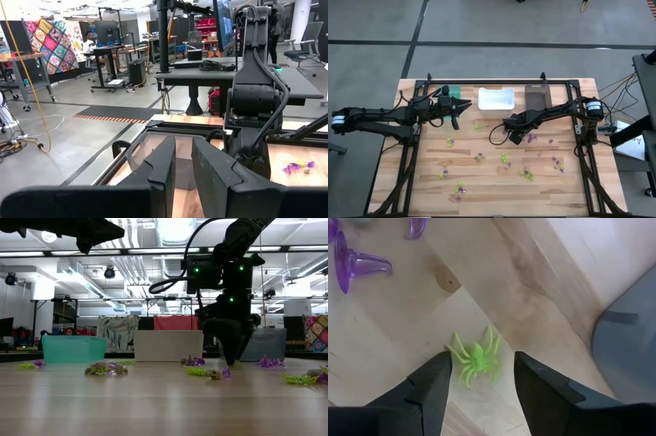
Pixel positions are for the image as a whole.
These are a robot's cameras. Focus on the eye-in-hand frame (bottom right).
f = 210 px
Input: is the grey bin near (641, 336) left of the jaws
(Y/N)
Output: N.
